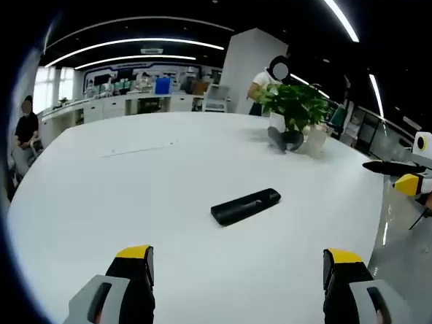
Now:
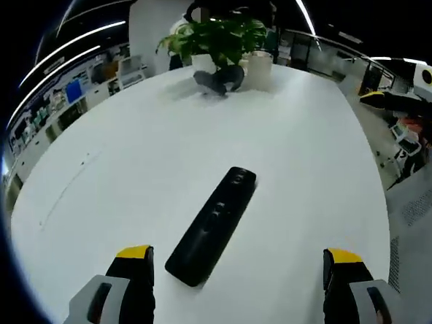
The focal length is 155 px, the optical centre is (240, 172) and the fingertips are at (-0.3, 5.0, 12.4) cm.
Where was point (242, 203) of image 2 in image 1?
[264, 206]
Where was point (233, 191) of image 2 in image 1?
[266, 199]
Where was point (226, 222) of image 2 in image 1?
[249, 209]
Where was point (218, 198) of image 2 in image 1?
[257, 198]
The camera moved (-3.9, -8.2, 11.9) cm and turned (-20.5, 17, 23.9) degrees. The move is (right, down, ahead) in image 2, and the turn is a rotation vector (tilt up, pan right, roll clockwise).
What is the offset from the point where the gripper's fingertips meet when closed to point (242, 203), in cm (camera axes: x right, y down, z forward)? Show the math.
Same point in image 1: (264, 206)
Lens distortion: small
Corrected for the turn = (264, 206) rotated by (20.5, -17, -23.9) degrees = (219, 148)
Parallax in y = 148 - 203 = -55 px
Pixels from centre = 148 - 172 = -24 px
Depth = (focal length * move down - pixels from centre * move ahead) / parallax = (155 * (-8.2) - (-24) * 11.9) / (-55) = (-1271 - (-285.6)) / (-55) = -985.4 / (-55) = 17.9 cm
Right of the camera = (x - centre x) * depth / focal length = (242 - 240) * 17.9 / 155 = 0.2 cm
Down from the camera = (y - centre y) * depth / focal length = (203 - 172) * 17.9 / 155 = 3.6 cm
From the fingertips = (right, down, depth) - fingertips = (0.2, 3.6, 17.9) - (-0.3, 5.0, 12.4) = (0.5, -1.4, 5.5) cm
Is that point where the fingertips would close? no
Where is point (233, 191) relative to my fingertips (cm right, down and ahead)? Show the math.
Same point in image 1: (266, 199)
Lens distortion: small
Corrected for the turn = (266, 199) rotated by (20.5, -17, -23.9) degrees = (218, 141)
Parallax in y = 141 - 191 = -50 px
Pixels from centre = 141 - 172 = -31 px
Depth = (focal length * move down - pixels from centre * move ahead) / parallax = (155 * (-8.2) - (-31) * 11.9) / (-50) = (-1271 - (-368.9)) / (-50) = -902.1 / (-50) = 18.0 cm
Right of the camera = (x - centre x) * depth / focal length = (233 - 240) * 18.0 / 155 = -0.8 cm
Down from the camera = (y - centre y) * depth / focal length = (191 - 172) * 18.0 / 155 = 2.2 cm
From the fingertips = (right, down, depth) - fingertips = (-0.8, 2.2, 18.0) - (-0.3, 5.0, 12.4) = (-0.5, -2.8, 5.6) cm
Is that point where the fingertips would close? no
